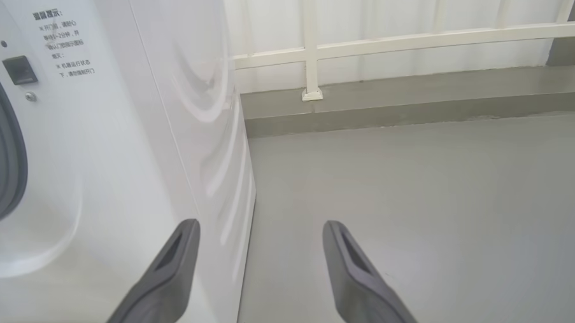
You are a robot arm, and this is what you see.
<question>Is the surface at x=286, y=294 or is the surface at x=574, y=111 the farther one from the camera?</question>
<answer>surface at x=574, y=111</answer>
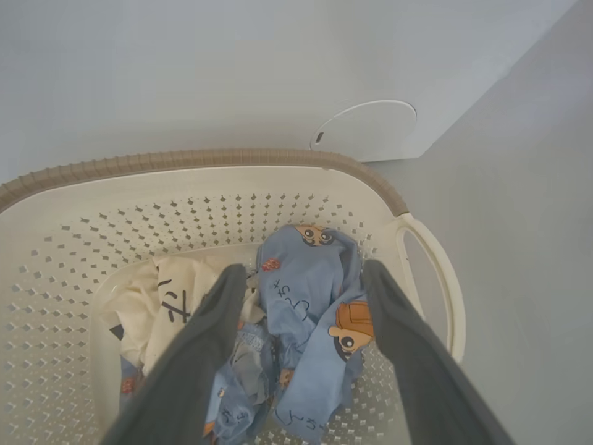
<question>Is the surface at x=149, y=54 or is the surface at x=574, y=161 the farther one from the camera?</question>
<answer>surface at x=574, y=161</answer>
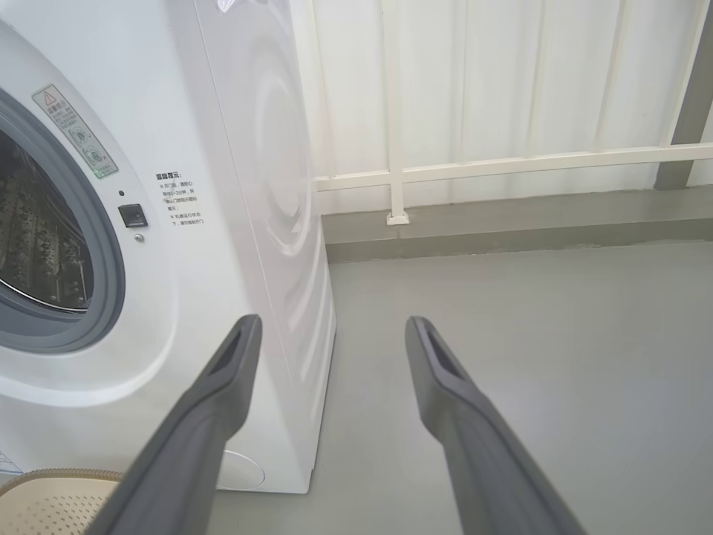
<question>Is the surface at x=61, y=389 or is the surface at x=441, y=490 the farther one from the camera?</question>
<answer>surface at x=441, y=490</answer>
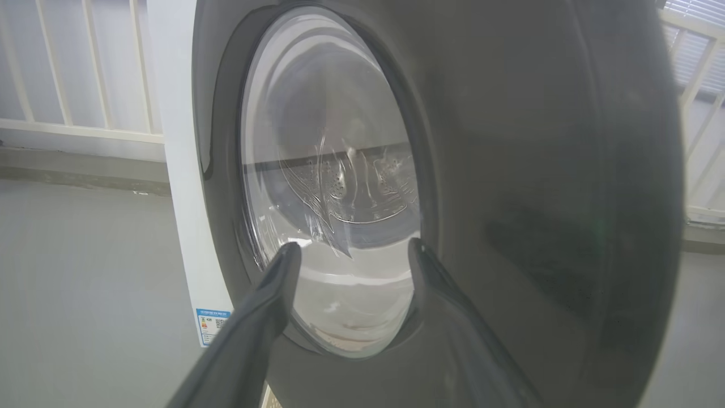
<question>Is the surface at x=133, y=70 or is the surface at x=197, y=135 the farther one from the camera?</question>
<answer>surface at x=133, y=70</answer>
